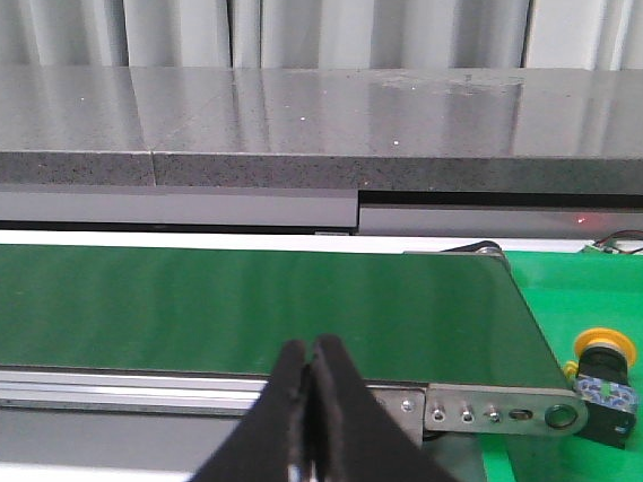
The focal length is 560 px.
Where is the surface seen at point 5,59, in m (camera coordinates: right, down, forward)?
(-0.700, -0.403, 1.216)

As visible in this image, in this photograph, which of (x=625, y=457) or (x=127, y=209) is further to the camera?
(x=127, y=209)

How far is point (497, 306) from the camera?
1.205ft

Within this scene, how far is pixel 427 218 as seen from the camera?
0.623 meters

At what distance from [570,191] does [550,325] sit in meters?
0.183

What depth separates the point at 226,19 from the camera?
3.747 feet

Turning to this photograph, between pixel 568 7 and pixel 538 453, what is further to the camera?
pixel 568 7

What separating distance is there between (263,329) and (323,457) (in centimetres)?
25.7

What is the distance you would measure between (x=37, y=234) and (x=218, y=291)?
0.357m

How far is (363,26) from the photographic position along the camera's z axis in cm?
113.4

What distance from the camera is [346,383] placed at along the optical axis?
0.092 metres

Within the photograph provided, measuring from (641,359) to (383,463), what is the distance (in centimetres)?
43.1

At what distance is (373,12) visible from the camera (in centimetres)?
111.3

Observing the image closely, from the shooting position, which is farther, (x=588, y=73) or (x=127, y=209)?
(x=588, y=73)

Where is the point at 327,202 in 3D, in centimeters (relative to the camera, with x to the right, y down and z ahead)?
(0.6, -4.3, 61.6)

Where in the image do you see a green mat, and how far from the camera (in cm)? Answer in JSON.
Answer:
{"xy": [581, 469], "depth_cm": 33.3}

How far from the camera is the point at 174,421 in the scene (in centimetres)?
36.7

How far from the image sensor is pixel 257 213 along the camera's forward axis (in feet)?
2.056
